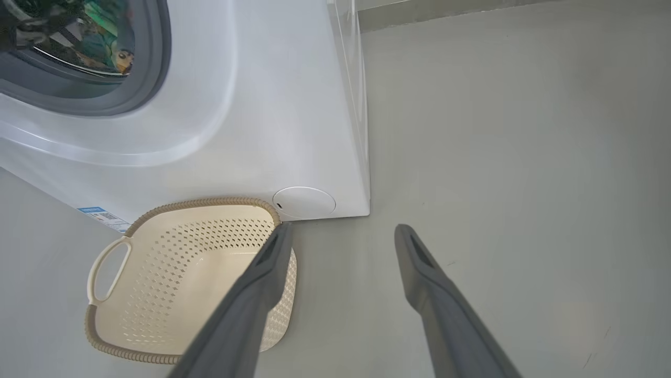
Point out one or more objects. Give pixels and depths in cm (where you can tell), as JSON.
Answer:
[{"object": "basket", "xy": [157, 272], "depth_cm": 44.0}, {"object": "blue label", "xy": [97, 216], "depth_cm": 50.3}, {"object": "clothes", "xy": [112, 46]}, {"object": "round white cap", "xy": [304, 201], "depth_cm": 42.5}]

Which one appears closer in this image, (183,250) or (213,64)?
(213,64)

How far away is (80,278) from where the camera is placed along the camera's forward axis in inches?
21.22

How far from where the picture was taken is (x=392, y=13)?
0.826 metres

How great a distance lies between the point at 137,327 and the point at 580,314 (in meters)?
0.635

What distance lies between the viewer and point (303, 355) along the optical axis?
1.185ft

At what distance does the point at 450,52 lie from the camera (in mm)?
728

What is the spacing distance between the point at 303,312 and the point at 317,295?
3.4 cm

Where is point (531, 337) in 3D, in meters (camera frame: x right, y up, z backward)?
(0.249, -0.188, -0.316)

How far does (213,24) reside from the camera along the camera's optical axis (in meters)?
0.219

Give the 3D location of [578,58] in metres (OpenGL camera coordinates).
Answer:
(0.607, 0.328, -0.604)

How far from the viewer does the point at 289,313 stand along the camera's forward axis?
0.376 metres

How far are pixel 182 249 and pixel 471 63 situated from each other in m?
0.826

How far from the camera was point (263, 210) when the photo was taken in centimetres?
38.8

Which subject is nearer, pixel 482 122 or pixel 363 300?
pixel 363 300

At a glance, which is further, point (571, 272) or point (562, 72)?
point (562, 72)

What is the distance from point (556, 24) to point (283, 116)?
923 mm

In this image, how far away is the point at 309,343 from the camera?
36.9cm
